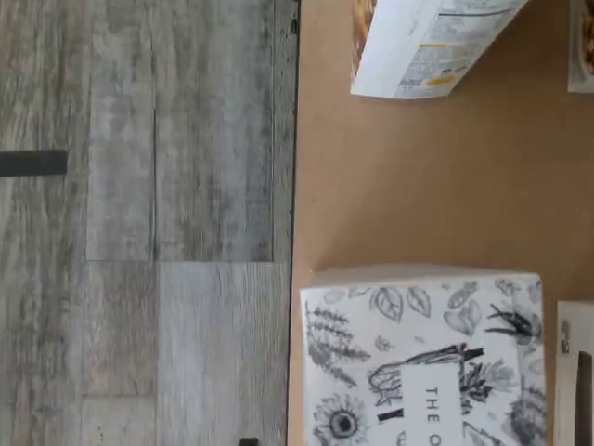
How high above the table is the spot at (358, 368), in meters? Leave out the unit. 0.182
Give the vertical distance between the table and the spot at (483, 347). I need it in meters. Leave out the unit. 0.183
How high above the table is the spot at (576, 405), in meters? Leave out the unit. 0.030
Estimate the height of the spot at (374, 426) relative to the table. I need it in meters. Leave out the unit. 0.183
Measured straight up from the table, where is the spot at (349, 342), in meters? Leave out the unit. 0.181
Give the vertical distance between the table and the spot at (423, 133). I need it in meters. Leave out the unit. 0.000
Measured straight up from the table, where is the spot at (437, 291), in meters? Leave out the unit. 0.181
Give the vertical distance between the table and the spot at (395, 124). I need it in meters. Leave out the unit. 0.000
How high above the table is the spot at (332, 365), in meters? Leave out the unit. 0.181
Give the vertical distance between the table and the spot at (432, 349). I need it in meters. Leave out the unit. 0.183
